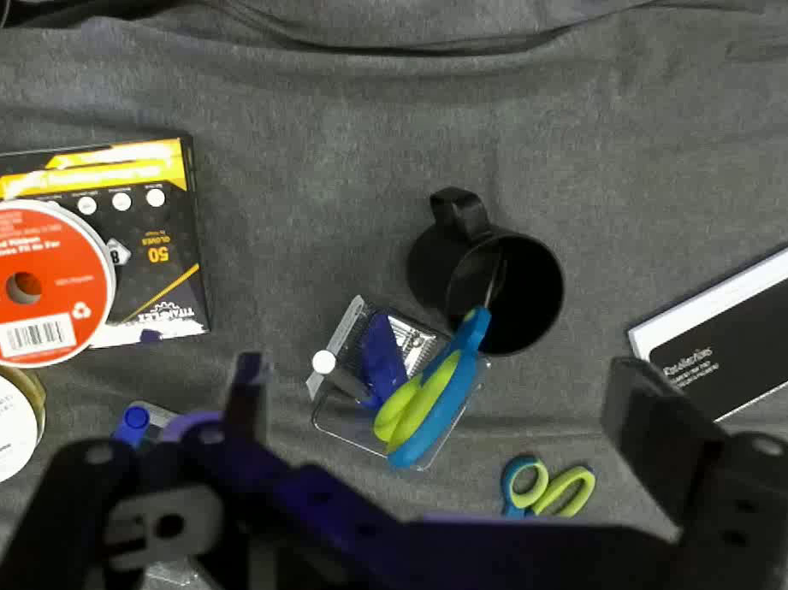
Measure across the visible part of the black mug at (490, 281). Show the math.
True span ≈ 11.5 cm
Endpoints: (423, 233), (551, 325)
Apparent span = √((551 - 423)² + (325 - 233)²) = 158 px
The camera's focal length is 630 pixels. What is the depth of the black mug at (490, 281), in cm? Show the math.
Distance = focal length × true span / apparent span = 630 × 11.5 / 158 = 45.9 cm
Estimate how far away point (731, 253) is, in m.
0.537
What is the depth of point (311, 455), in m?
0.536
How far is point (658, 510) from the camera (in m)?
0.607
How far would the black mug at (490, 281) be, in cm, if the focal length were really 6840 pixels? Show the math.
Distance = focal length × true span / apparent span = 6840 × 11.5 / 158 = 497.8 cm
